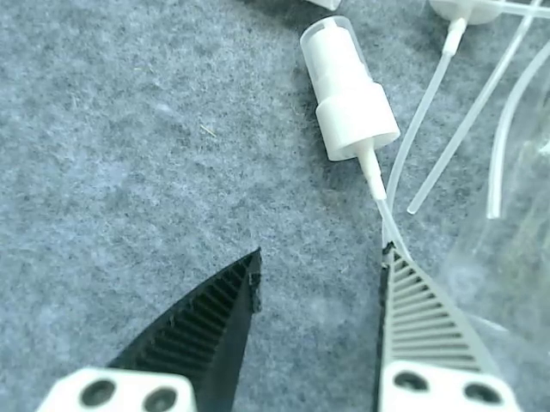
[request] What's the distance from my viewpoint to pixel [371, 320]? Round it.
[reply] 13 cm
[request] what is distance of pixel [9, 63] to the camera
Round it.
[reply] 14 cm
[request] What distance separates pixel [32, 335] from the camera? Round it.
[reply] 14 cm
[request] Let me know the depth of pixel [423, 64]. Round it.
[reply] 14 cm
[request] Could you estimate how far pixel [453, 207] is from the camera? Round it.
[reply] 13 cm
